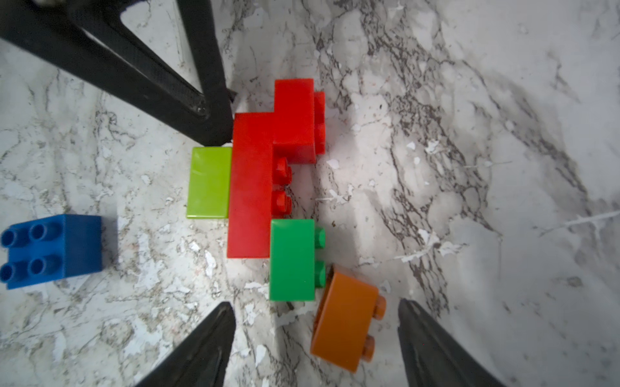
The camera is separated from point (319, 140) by 4 in.
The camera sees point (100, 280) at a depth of 5 in.
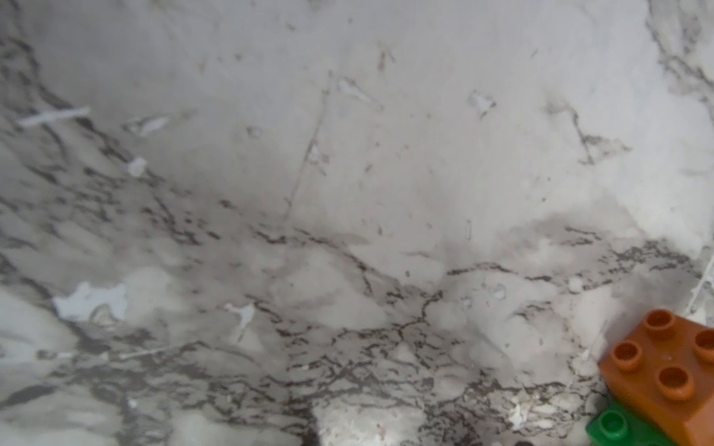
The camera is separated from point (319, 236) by 3 in.
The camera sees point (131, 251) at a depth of 3 in.
